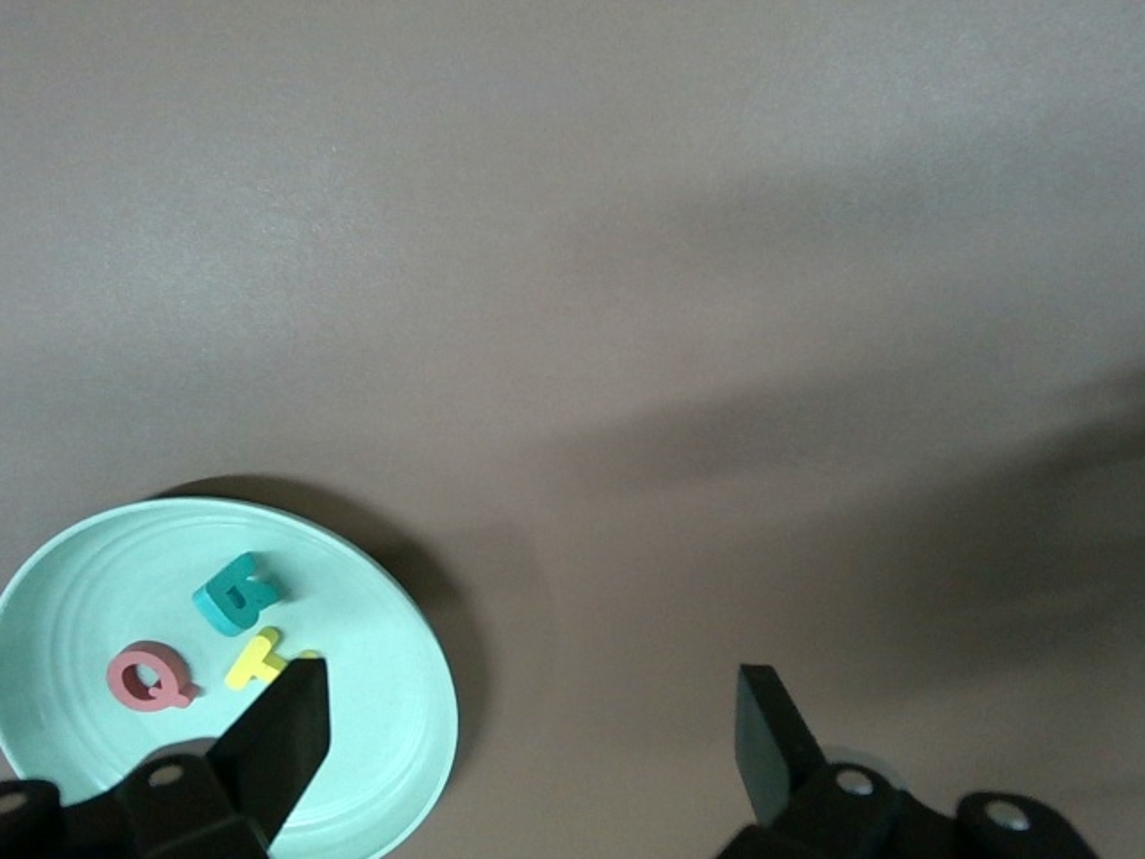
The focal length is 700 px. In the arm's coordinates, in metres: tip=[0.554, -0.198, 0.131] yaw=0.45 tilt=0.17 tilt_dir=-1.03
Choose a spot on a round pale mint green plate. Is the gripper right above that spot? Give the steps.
Round pale mint green plate: pixel (113, 582)
Going straight down, the gripper lands at: (548, 500)
Offset right in the picture ≈ -0.192 m
Offset up in the picture ≈ -0.032 m
Picture right, in the arm's axes = (cos(yaw), sin(yaw)) = (cos(0.45), sin(0.45)) = (0.900, 0.435)
Picture up, in the arm's axes = (-sin(yaw), cos(yaw)) = (-0.435, 0.900)
Move = offset right × picture right + offset up × picture up = -0.192 × (0.900, 0.435) + (-0.032) × (-0.435, 0.900) = (-0.159, -0.112) m
New position = tip + move = (0.554, -0.198) + (-0.159, -0.112) = (0.395, -0.310) m
Distance to move = √((-0.159)² + (-0.112)²) = 0.194 m
Lined up (within 0.02 m)? 0.194 ≥ 0.02, so no
